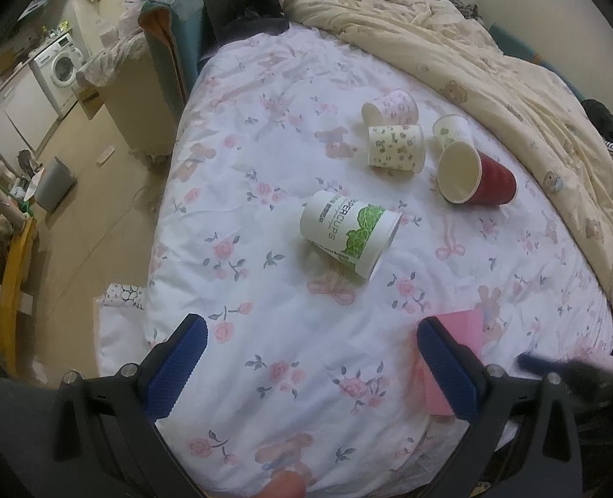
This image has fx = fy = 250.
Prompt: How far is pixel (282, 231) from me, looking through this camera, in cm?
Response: 25.9 centimetres

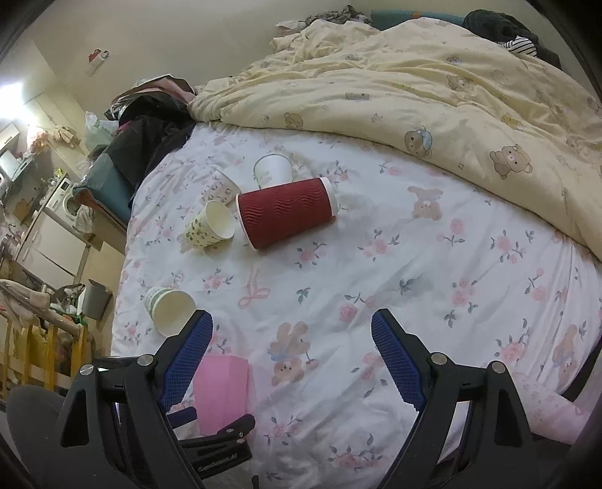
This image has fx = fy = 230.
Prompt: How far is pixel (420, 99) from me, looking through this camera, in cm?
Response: 33.0 centimetres

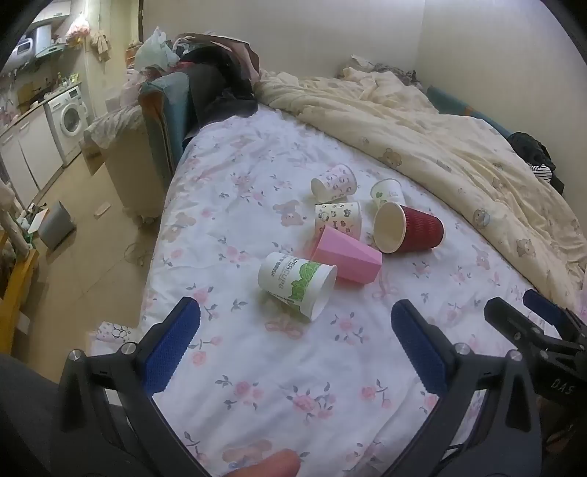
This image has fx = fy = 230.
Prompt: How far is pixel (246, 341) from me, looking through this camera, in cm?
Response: 24.1 centimetres

